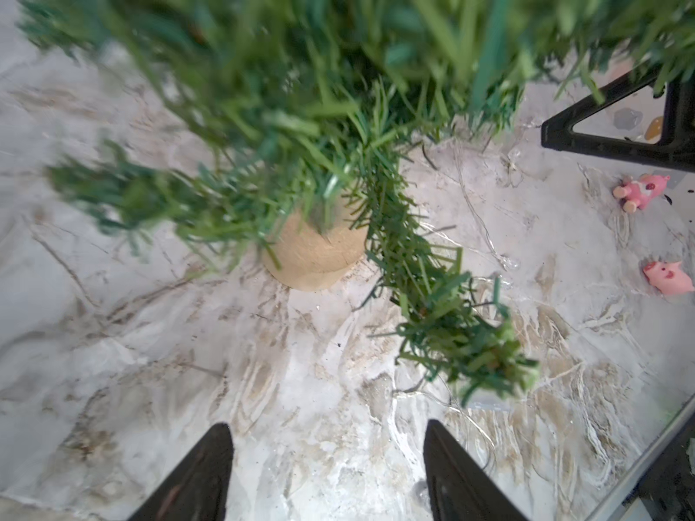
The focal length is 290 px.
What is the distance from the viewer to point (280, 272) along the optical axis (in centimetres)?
23.8

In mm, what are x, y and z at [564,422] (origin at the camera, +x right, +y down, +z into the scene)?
(219, 154, 307)

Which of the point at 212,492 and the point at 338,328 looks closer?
the point at 212,492

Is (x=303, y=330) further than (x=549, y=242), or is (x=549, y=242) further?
(x=549, y=242)

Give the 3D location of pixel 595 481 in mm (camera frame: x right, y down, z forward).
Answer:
(243, 204, 297)

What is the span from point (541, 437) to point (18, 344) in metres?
0.441

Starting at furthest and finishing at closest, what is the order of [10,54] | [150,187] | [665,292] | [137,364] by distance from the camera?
1. [665,292]
2. [10,54]
3. [137,364]
4. [150,187]

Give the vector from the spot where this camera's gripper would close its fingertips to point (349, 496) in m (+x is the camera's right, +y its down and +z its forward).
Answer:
(0.007, 0.116, 0.126)

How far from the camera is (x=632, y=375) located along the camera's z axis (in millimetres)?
358

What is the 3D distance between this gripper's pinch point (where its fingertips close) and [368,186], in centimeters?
10.2

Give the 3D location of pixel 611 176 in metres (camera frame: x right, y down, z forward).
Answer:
(0.399, -0.118, 0.477)

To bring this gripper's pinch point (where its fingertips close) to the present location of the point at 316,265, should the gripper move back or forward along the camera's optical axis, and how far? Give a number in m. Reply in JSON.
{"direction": "forward", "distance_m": 0.125}

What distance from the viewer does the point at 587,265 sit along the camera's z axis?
39.6 cm

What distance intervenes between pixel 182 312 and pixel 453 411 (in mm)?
250

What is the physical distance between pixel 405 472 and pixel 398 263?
212 mm

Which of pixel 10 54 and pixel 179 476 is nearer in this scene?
pixel 179 476

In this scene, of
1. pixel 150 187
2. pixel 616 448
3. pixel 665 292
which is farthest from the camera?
pixel 665 292

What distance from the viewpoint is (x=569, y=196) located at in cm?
43.0

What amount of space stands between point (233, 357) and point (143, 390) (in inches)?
2.53

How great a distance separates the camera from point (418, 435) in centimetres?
25.3

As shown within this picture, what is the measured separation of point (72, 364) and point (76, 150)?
0.544 feet

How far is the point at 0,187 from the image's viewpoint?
0.209 m

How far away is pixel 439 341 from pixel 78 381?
0.244 meters

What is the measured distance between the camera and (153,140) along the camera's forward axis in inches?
10.26

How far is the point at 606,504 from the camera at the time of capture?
11.52 inches

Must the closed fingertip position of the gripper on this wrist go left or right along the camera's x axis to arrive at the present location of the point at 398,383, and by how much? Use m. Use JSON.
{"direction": "right", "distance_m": 0.050}

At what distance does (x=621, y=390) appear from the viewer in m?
0.346
